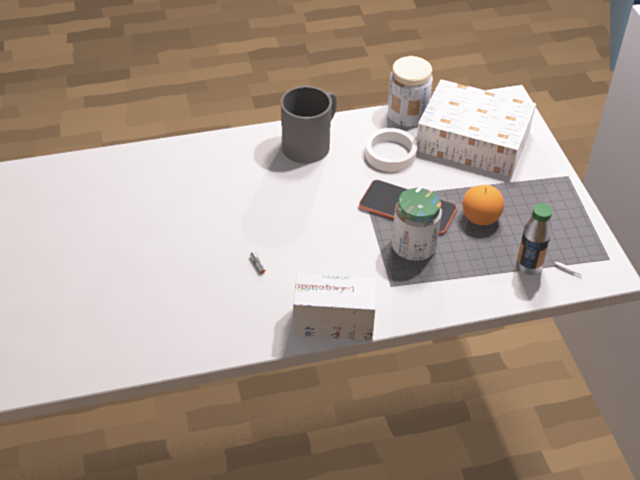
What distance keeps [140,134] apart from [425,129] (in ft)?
4.702

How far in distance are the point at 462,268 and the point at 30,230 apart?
732 millimetres

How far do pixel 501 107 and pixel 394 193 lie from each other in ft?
0.886

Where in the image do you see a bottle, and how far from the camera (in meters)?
(535, 240), 1.628 meters

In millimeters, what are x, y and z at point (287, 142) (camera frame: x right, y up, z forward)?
(-59, 176, 1848)

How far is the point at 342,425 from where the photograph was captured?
2387 millimetres

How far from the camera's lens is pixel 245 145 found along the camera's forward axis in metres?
1.897

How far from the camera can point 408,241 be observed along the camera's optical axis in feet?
5.474

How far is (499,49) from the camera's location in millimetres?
3400

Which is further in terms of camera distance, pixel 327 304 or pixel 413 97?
pixel 413 97

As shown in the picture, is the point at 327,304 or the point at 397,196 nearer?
the point at 327,304

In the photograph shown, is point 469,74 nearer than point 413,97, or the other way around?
point 413,97

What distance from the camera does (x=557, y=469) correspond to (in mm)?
2316

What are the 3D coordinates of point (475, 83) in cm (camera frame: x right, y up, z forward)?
(49.7, 50.0, 327.3)

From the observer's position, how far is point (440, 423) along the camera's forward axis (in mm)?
2395

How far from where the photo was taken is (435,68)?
10.904 ft

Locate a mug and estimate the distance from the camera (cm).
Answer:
[306, 131], 181.0 cm

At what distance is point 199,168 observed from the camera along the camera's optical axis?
185.3cm

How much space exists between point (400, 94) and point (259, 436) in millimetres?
912
